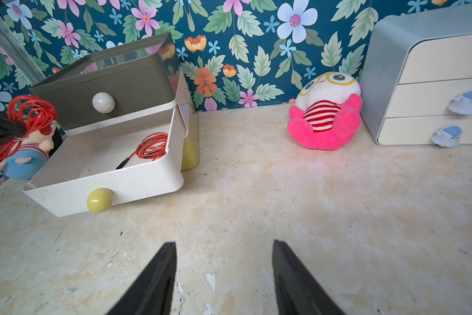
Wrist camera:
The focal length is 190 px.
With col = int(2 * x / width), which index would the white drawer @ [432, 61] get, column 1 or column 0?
column 1
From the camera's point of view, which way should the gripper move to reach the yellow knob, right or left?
left
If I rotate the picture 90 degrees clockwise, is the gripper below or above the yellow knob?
below
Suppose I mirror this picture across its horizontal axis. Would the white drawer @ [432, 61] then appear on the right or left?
right
